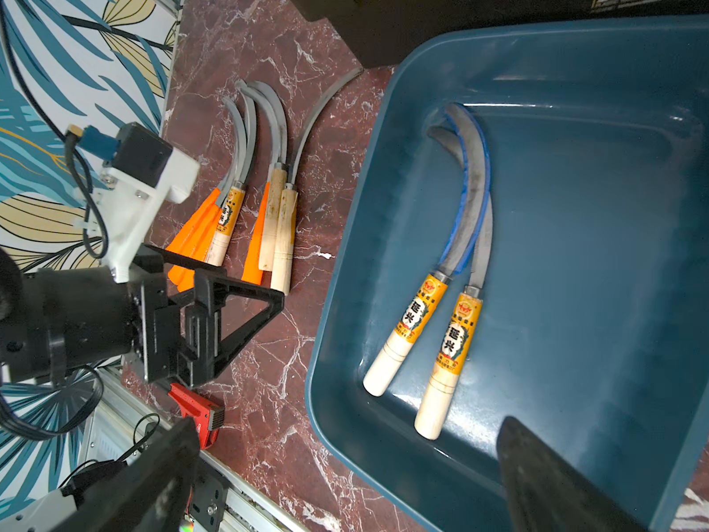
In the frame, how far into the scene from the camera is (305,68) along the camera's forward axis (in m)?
0.408

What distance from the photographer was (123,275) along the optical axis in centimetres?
18.3

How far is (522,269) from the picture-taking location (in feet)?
0.892

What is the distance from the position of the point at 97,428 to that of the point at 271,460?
1.481ft

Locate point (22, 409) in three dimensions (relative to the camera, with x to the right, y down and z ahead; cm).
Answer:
(-59.2, 23.9, 51.6)

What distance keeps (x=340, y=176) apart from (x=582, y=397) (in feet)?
1.021

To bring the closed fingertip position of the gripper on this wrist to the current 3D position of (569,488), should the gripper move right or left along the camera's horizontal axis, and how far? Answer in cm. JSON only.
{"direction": "right", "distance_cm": 5.1}

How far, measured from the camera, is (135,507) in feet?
0.217

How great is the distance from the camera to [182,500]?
85mm

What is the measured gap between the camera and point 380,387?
304 millimetres

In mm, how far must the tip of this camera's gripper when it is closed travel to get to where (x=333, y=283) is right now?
190

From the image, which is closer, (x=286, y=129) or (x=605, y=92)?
(x=605, y=92)

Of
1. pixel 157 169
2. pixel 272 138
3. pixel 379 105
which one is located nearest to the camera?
pixel 157 169

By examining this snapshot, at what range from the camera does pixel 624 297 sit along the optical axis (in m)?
0.240

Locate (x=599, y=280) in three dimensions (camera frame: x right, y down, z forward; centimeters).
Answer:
(19.7, 1.1, 24.8)

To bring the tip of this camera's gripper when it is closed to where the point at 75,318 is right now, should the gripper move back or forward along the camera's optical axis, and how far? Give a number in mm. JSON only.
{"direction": "forward", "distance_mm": 69}

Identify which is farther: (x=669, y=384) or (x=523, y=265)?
(x=523, y=265)

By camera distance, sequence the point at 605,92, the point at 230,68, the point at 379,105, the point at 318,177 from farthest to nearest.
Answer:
the point at 230,68 → the point at 318,177 → the point at 379,105 → the point at 605,92

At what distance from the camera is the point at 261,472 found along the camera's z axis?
0.396 meters

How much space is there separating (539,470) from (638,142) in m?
0.277

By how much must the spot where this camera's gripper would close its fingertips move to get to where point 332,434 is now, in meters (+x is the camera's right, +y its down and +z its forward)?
(-0.018, 0.095, 0.181)

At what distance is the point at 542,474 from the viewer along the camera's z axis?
0.078 meters

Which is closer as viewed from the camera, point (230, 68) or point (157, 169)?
point (157, 169)

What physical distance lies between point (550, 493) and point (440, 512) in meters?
0.207

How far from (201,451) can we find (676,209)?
60.0 cm

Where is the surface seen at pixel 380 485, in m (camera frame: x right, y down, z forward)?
(0.021, 0.168, 0.249)

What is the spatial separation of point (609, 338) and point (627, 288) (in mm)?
39
